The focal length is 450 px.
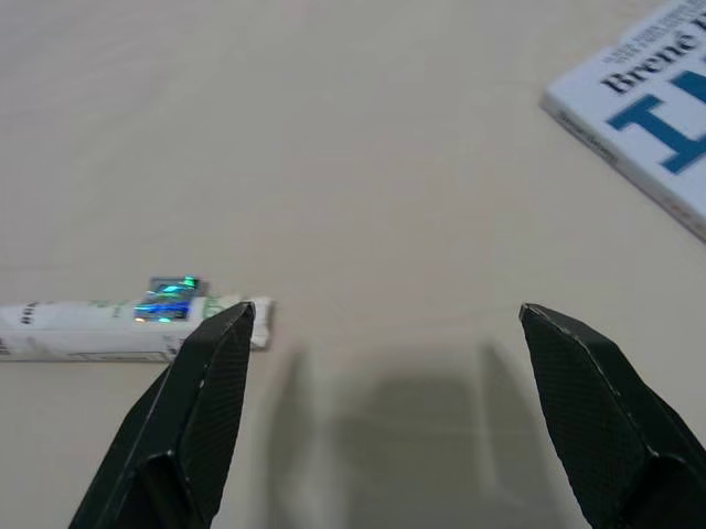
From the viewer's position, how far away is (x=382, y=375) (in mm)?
167

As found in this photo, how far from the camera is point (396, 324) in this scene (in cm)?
17.6

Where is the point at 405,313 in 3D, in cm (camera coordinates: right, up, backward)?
(2.1, -2.2, -17.7)

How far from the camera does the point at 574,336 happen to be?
86 mm

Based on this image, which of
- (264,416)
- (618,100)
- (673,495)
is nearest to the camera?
(673,495)

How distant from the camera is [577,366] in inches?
3.25

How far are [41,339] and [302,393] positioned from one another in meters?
0.113

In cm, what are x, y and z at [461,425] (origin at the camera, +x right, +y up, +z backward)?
(3.8, -5.8, -15.5)

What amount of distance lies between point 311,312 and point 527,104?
159 millimetres

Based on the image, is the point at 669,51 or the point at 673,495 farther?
the point at 669,51

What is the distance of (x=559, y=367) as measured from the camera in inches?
3.55

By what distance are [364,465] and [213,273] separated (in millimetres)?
99

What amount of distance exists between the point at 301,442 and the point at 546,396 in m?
0.093

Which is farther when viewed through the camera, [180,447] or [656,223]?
[656,223]

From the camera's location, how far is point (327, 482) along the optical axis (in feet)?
0.496

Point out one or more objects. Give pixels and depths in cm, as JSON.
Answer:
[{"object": "tube", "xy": [121, 324], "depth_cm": 18.0}]

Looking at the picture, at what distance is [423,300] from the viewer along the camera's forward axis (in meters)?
0.180

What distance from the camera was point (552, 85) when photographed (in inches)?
9.36
